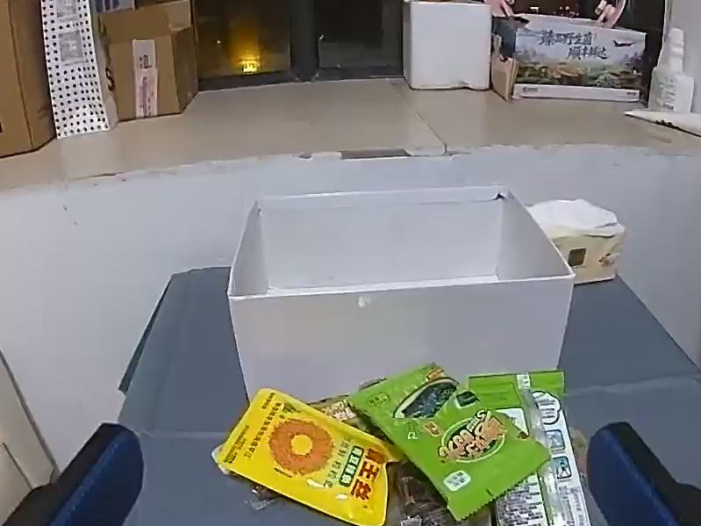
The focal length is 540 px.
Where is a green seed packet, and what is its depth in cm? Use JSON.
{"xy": [468, 450], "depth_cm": 34.6}
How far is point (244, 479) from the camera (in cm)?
40.1
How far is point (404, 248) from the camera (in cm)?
63.0
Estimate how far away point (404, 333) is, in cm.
44.0
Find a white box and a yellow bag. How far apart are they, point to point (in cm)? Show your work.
White box: pixel (342, 311), depth ≈ 42.4 cm
Yellow bag: pixel (283, 445), depth ≈ 38.5 cm
Difference across the image ≈ 10.7 cm
Depth difference = 42.4 − 38.5 = 3.9 cm
Distance = √(difference across the image² + depth difference²) = √(10.7² + 3.9²) = 11.4 cm
